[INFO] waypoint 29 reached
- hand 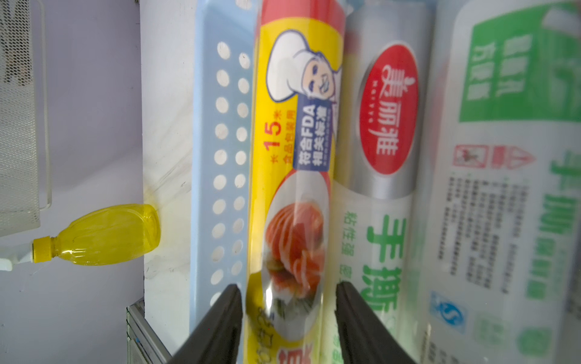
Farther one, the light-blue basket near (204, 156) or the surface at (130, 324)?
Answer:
surface at (130, 324)
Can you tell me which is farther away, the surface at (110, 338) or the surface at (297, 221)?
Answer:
surface at (110, 338)
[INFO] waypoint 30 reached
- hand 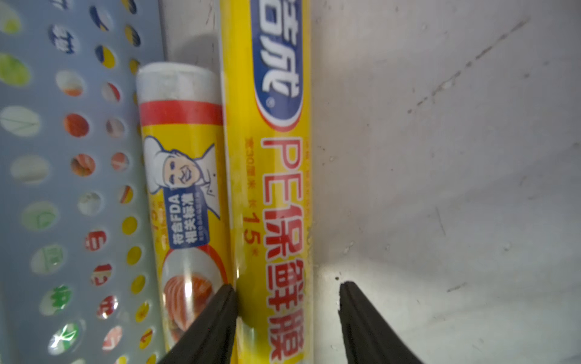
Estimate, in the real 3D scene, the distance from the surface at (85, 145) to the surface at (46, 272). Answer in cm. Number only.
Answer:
4.7
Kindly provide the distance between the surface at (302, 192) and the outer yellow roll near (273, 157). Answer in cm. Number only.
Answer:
1.8
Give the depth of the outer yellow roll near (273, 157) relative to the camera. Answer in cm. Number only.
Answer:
7.6
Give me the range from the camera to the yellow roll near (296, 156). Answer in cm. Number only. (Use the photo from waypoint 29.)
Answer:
8.1
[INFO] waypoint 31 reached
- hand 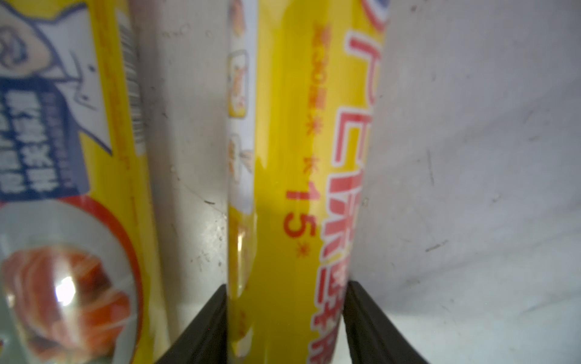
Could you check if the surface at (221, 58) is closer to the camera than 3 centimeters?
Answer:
no
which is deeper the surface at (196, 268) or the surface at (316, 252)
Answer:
surface at (196, 268)
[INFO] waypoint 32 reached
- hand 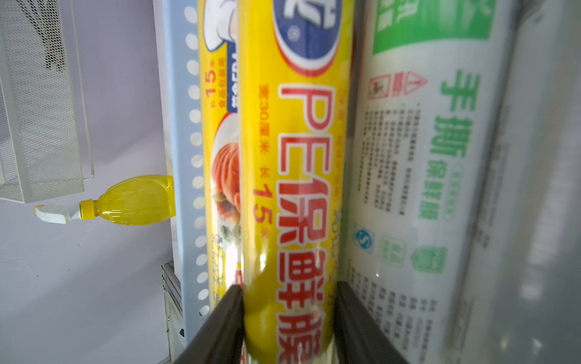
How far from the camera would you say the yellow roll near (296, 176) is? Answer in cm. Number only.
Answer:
6.4
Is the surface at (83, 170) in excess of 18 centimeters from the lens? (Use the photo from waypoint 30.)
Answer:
no
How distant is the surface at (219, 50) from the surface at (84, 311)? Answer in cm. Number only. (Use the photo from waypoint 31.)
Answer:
8.9
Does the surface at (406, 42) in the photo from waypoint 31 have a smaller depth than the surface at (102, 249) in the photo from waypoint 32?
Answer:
yes
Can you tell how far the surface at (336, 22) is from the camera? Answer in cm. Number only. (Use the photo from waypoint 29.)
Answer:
8.1
